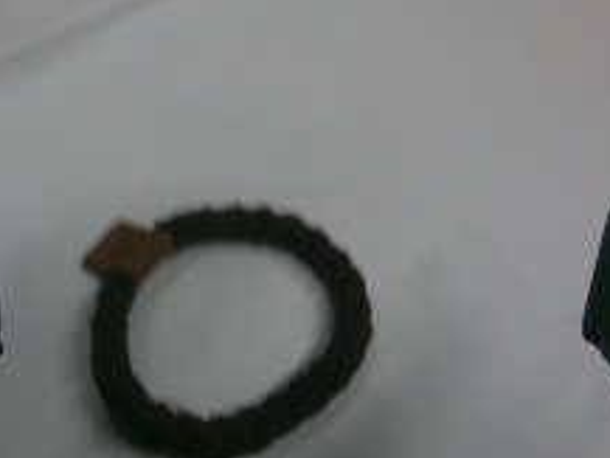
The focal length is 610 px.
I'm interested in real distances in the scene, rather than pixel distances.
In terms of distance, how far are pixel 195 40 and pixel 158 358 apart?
0.10 meters

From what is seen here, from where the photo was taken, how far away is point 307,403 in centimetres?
13.5

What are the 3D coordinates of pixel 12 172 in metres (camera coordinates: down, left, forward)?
(-0.014, 0.076, 0.149)

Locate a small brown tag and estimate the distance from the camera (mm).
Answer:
[130, 248], 144 mm

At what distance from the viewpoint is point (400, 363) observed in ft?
0.48

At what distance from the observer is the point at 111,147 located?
0.16 metres

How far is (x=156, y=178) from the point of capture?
6.20 inches

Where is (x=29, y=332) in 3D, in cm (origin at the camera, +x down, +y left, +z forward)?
(2.3, 6.1, 13.0)

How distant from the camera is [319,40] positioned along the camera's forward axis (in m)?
0.20

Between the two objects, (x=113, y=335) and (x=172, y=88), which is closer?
(x=113, y=335)

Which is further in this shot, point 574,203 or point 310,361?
point 574,203

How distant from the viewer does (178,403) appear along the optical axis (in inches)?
5.09

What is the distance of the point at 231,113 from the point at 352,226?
0.05 m

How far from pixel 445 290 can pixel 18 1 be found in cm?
15.5

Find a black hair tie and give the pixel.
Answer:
[229,327]

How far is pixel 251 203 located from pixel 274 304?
29mm

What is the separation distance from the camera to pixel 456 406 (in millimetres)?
143

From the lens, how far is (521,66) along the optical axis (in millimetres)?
210

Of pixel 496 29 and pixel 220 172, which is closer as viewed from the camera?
pixel 220 172
